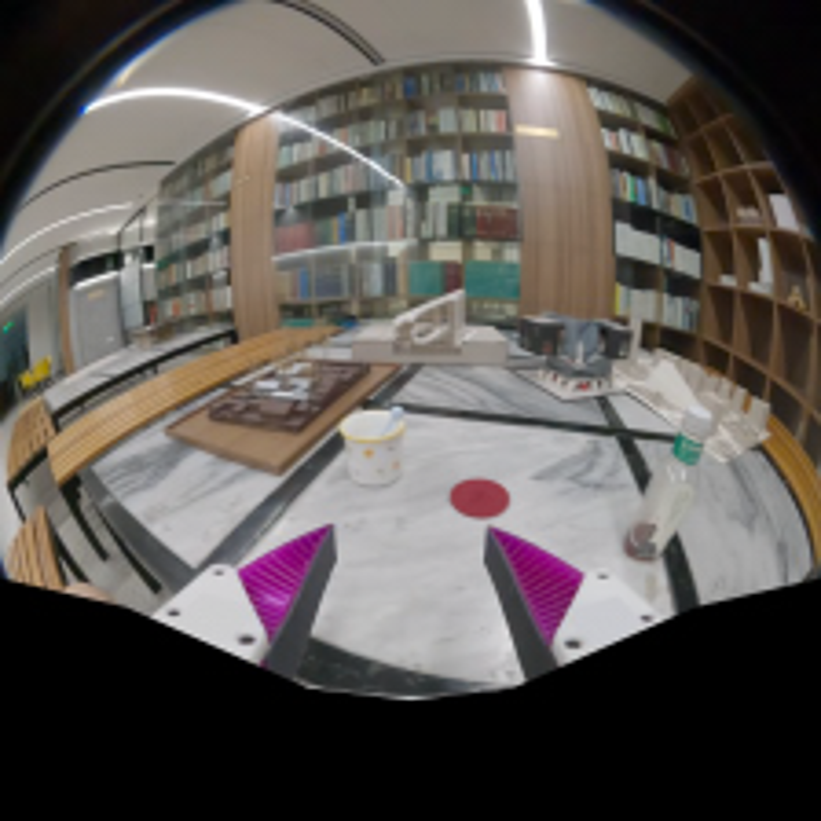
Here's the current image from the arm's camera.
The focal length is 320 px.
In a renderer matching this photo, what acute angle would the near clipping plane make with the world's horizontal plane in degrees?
66 degrees
